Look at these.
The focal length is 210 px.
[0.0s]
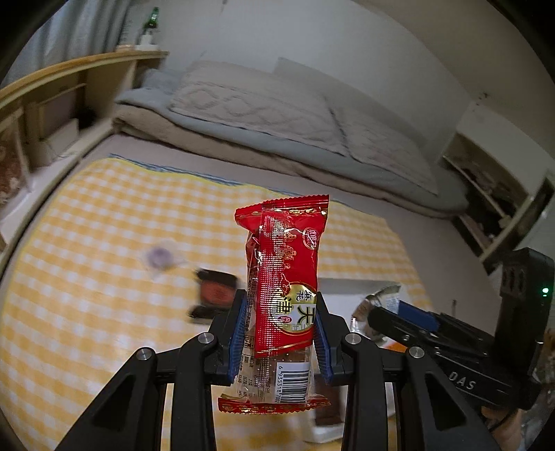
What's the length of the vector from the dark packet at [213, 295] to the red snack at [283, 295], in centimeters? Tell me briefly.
Somewhere around 22.2 centimeters.
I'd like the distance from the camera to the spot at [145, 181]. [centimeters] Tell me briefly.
That's 41.6 centimeters.
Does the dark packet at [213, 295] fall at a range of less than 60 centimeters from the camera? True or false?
True
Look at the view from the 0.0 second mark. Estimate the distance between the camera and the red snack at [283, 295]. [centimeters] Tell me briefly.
It's roughly 9.5 centimeters from the lens.
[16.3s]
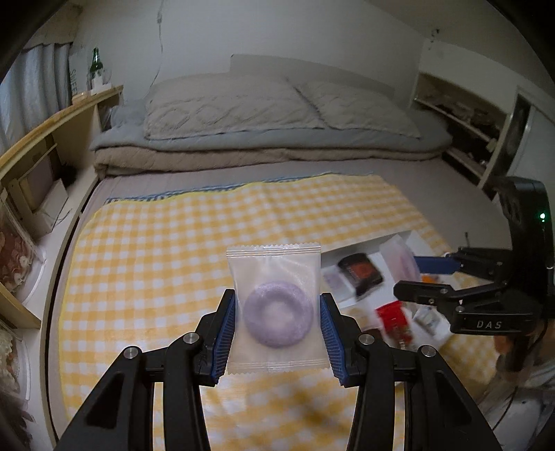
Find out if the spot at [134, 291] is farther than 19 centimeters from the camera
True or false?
True
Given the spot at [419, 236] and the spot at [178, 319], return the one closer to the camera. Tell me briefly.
The spot at [178, 319] is closest.
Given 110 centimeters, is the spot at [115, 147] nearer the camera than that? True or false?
True
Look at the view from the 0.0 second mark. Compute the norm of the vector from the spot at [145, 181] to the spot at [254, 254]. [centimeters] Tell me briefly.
It's about 44.7 centimeters.
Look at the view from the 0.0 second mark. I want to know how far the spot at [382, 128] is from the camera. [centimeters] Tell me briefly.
Approximately 91.6 centimeters.
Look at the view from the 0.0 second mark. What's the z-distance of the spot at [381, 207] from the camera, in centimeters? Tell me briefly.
The spot at [381, 207] sits about 82.2 centimeters away.
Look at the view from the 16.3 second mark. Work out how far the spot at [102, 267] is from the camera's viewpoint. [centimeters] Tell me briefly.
Approximately 30.6 centimeters.
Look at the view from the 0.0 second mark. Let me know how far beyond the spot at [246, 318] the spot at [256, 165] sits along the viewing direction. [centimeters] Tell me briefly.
Estimated 59.4 centimeters.
